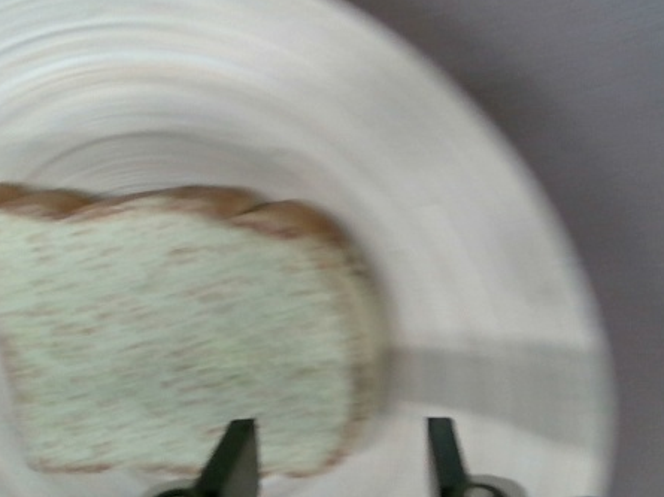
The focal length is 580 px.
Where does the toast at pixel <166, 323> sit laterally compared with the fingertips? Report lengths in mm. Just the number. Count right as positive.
-62
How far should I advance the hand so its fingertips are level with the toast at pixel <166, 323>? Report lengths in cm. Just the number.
4
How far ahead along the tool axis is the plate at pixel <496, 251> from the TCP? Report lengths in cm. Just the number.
2
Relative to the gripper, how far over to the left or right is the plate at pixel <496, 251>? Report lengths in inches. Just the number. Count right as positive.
2
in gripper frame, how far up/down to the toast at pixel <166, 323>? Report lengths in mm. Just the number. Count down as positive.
-26
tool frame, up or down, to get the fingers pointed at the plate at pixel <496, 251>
up
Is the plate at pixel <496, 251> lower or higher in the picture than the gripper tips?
higher
